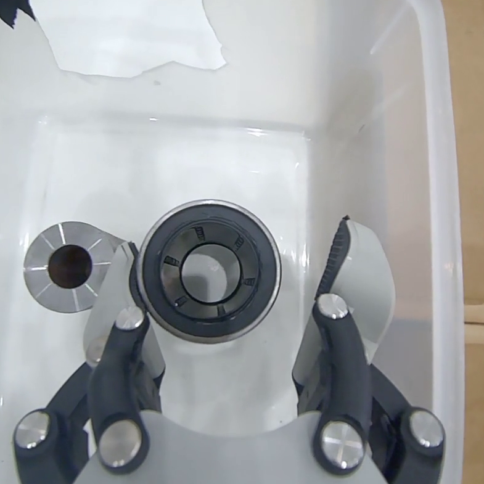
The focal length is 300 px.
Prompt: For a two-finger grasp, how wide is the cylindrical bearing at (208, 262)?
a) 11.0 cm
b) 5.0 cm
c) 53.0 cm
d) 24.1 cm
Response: b

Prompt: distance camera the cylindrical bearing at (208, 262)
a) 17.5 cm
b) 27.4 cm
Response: a

